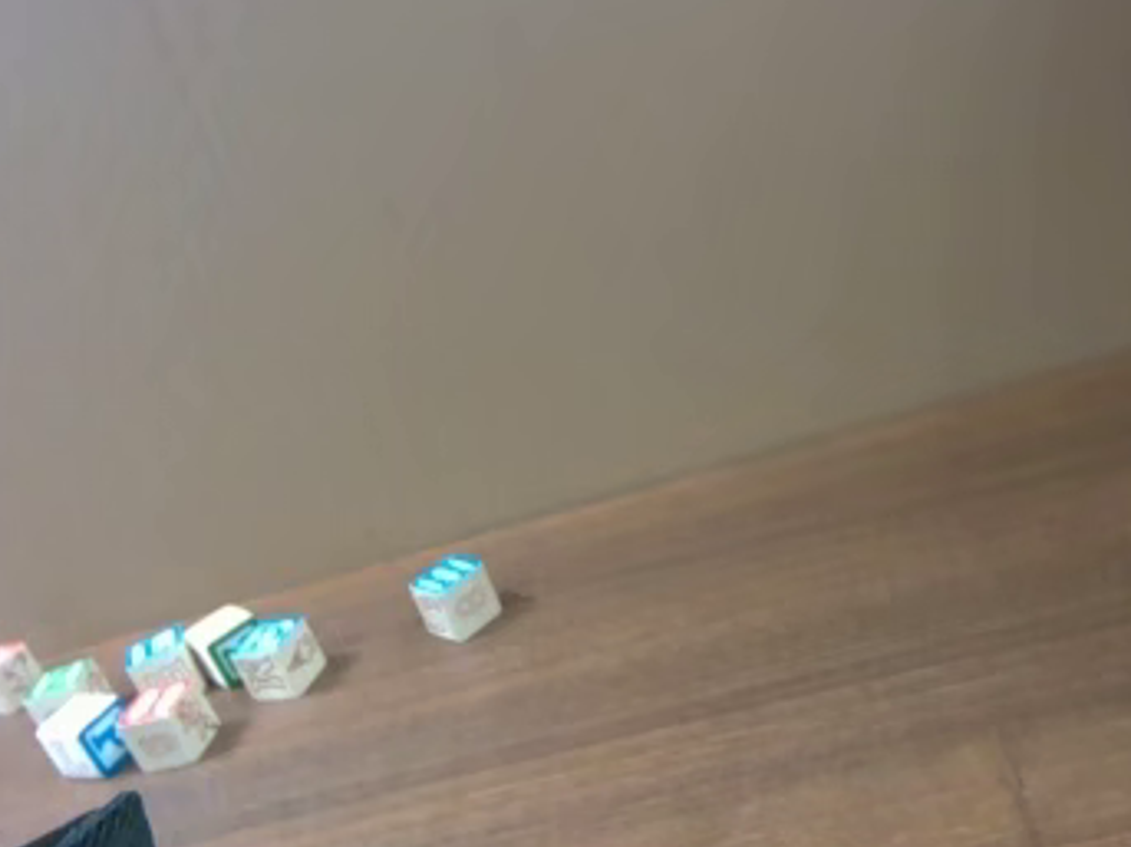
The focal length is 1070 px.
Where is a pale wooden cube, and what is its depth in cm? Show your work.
Location: (169, 720)
Edges: (152, 693), (187, 763)
Span in pixels = √((187 − 152)² + (763 − 693)²) = 78 px
True span ≈ 3.8 cm
Distance = focal length × true span / span in pixels = 1070 × 3.8 / 78 = 52.1 cm
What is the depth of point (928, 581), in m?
0.458
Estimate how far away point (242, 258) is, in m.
0.571
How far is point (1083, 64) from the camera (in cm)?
54.1
